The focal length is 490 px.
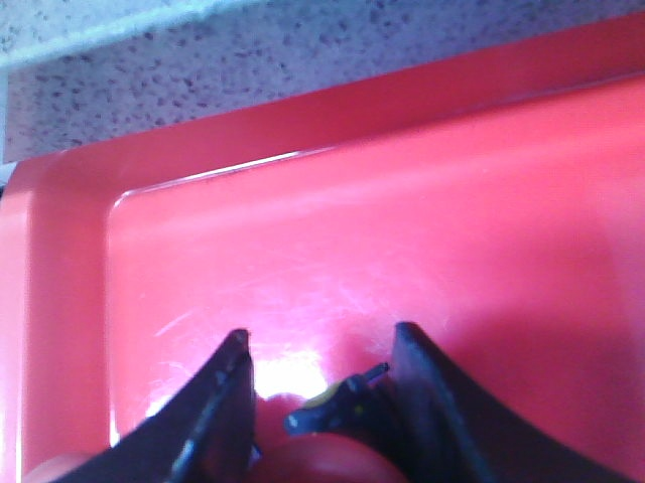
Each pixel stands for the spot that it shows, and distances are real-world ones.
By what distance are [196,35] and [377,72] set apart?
0.155 ft

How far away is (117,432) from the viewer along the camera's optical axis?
18.1 centimetres

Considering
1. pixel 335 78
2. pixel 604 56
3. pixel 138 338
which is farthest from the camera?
pixel 138 338

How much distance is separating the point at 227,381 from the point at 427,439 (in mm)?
37

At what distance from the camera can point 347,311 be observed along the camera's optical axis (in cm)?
17.2

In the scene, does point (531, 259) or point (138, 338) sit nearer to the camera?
point (531, 259)

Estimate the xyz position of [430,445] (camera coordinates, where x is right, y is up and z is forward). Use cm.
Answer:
(1.9, -3.7, 8.7)

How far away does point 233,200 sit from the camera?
0.19 m

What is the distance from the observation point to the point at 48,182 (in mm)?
185

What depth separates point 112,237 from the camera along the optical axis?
201 mm

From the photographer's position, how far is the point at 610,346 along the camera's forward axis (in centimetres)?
15.0

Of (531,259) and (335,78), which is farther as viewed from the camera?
(531,259)

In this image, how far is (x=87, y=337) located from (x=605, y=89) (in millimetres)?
203

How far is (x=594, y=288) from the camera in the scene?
0.509ft

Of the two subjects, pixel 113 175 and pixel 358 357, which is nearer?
pixel 358 357

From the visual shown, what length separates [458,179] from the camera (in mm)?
173

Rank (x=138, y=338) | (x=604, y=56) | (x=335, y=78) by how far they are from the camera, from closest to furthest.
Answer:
(x=335, y=78) < (x=604, y=56) < (x=138, y=338)

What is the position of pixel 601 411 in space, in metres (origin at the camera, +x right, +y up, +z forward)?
(0.083, -0.053, 0.147)

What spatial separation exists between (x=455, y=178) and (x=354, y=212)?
0.04m

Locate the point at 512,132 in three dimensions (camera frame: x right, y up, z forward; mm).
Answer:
(66, 34, 172)

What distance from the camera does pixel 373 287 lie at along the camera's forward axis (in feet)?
0.56

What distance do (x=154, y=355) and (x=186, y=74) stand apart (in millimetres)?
109

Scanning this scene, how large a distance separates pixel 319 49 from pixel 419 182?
7.2 cm
